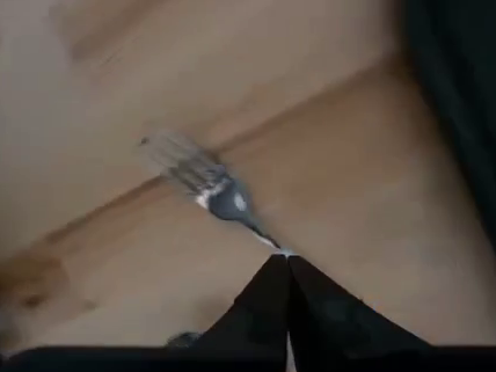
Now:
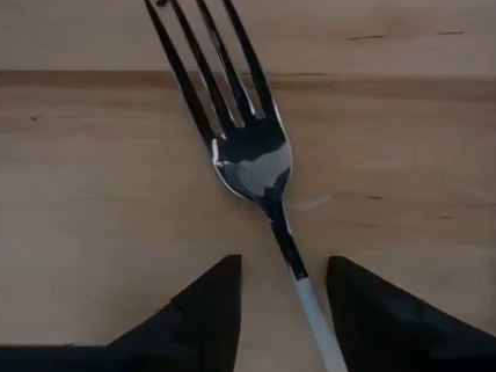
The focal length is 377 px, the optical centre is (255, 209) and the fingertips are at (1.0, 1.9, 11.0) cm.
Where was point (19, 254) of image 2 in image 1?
[136, 304]
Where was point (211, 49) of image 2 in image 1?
[176, 152]
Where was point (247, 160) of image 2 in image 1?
[220, 200]
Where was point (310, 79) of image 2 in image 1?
[233, 140]
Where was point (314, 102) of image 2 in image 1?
[242, 151]
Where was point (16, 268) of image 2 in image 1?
[138, 313]
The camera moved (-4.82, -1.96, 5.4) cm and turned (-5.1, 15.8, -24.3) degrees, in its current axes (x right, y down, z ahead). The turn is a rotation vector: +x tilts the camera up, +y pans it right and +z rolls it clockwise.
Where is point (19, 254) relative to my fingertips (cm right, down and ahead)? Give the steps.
In image 1: (136, 304)
Lens distortion: small
With the camera's turn undone = (136, 304) rotated by (5.1, -15.8, 24.3) degrees = (-14, 193)
Parallax in y = 193 - 254 = -61 px
Pixels from centre = 193 - 209 = -16 px
Depth = (focal length * move down - pixels from centre * move ahead) / parallax = (377 * (-1.96) - (-16) * 5.4) / (-61) = (-738.92 - (-86.4)) / (-61) = -652.52 / (-61) = 10.7 cm
Right of the camera = (x - centre x) * depth / focal length = (19 - 255) * 10.7 / 377 = -6.7 cm
Down from the camera = (y - centre y) * depth / focal length = (254 - 209) * 10.7 / 377 = 1.3 cm
Offset = (right, down, depth) - fingertips = (-6.7, 1.3, 10.7) - (1.0, 1.9, 11.0) = (-7.7, -0.6, -0.3) cm
Is that point where the fingertips would close? no
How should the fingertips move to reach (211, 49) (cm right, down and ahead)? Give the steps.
In image 1: (176, 152)
Lens distortion: small
With the camera's turn undone = (176, 152) rotated by (5.1, -15.8, 24.3) degrees = (101, 57)
Parallax in x = 101 - 211 = -110 px
Pixels from centre = 101 - 255 = -154 px
Depth = (focal length * move right - pixels from centre * move ahead) / parallax = (377 * (-4.82) - (-154) * 5.4) / (-110) = (-1817.14 - (-831.6)) / (-110) = -985.54 / (-110) = 9.0 cm
Right of the camera = (x - centre x) * depth / focal length = (211 - 255) * 9.0 / 377 = -1.1 cm
Down from the camera = (y - centre y) * depth / focal length = (49 - 209) * 9.0 / 377 = -3.8 cm
Offset = (right, down, depth) - fingertips = (-1.1, -3.8, 9.0) - (1.0, 1.9, 11.0) = (-2.1, -5.7, -2.0) cm
Is that point where the fingertips would close? no
